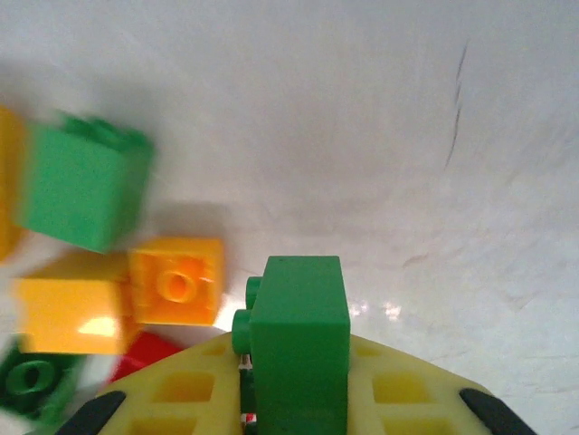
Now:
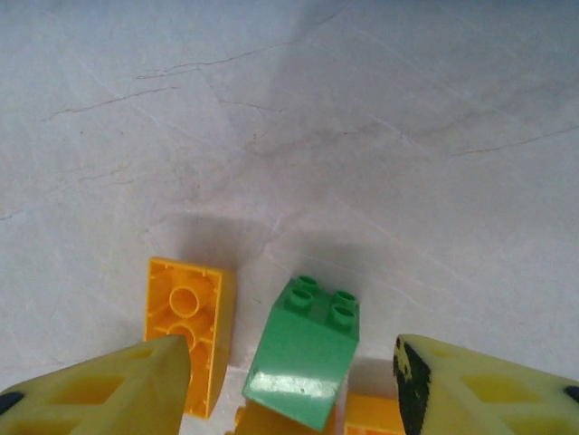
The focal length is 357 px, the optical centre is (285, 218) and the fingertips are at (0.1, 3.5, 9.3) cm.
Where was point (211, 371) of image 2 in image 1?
[4, 213]
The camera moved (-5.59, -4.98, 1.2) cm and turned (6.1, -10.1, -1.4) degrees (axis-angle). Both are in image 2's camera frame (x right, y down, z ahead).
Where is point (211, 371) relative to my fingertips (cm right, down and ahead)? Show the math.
In image 1: (4, 213)
Lens distortion: small
With the camera's turn undone = (4, 213) rotated by (-6.1, 10.1, 1.4) degrees = (93, 244)
Parallax in y = 244 - 371 = -127 px
Pixels from centre = 244 - 218 = 26 px
Depth = (focal length * move down - pixels from centre * move ahead) / parallax = (357 * (-4.98) - 26 * 1.2) / (-127) = (-1777.86 - 31.2) / (-127) = -1809.06 / (-127) = 14.2 cm
Right of the camera = (x - centre x) * depth / focal length = (211 - 285) * 14.2 / 357 = -2.9 cm
Down from the camera = (y - centre y) * depth / focal length = (371 - 218) * 14.2 / 357 = 6.1 cm
From the fingertips = (right, down, depth) - fingertips = (-2.9, 6.1, 14.2) - (0.1, 3.5, 9.3) = (-3.0, 2.6, 4.9) cm
Would closing now pinch that exact spot? no
